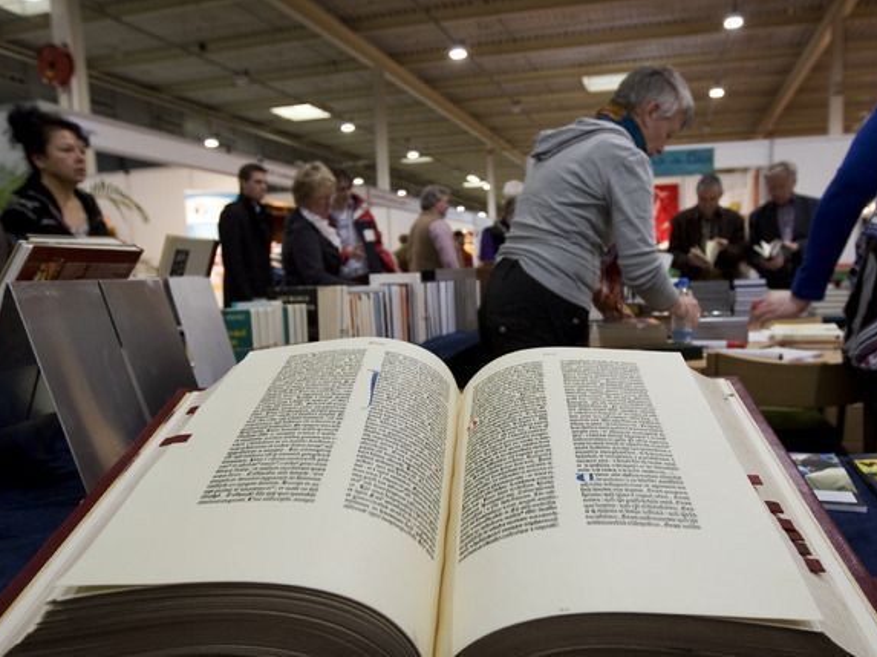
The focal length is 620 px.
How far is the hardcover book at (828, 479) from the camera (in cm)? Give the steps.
Edges: (790, 453), (865, 511)
Physical size ≈ 11.4 cm
Size in the image = √((865 − 790)² + (511 − 453)²) = 95 px
Depth = focal length × physical size / size in the image = 620 × 11.4 / 95 = 74.4 cm
